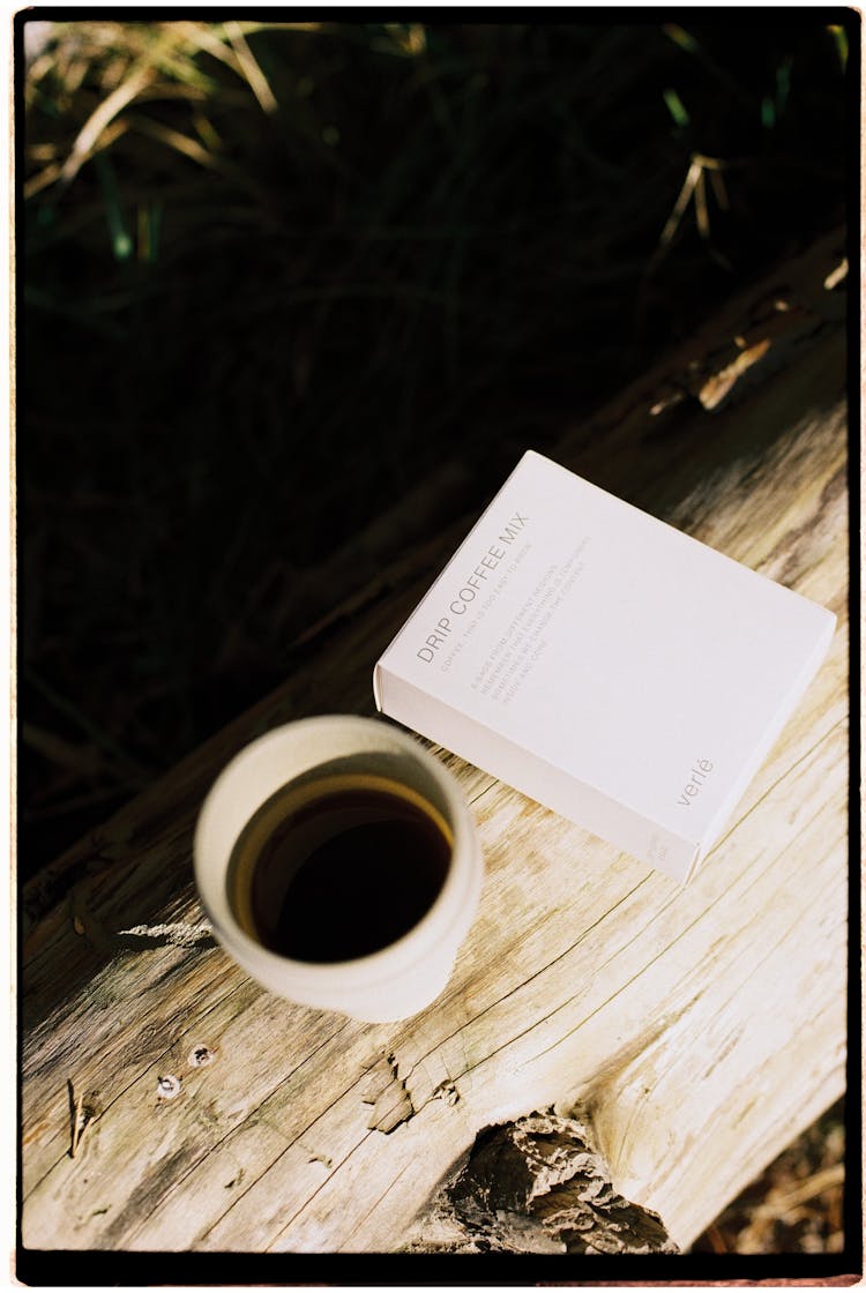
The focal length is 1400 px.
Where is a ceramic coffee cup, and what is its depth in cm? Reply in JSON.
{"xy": [338, 865], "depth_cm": 44.4}
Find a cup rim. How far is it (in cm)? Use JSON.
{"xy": [402, 947], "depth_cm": 37.6}
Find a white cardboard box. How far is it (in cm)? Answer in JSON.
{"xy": [603, 664], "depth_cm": 43.2}
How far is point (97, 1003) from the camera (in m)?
0.44
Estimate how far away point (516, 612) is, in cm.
43.6
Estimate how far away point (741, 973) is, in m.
0.46
